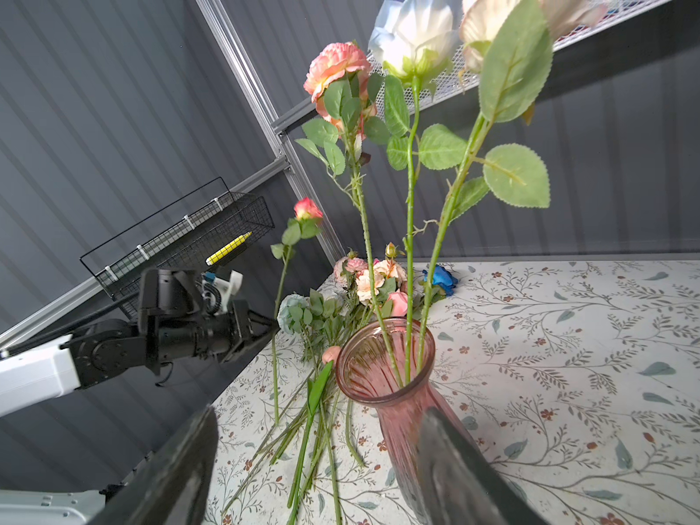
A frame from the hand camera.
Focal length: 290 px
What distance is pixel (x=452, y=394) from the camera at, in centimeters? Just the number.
47.2
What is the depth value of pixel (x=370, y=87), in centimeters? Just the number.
36.4
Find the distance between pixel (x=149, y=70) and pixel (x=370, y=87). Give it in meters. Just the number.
0.629
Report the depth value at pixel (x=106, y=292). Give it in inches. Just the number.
22.5
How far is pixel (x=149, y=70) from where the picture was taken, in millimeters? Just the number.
653
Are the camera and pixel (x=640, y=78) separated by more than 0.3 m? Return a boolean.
True
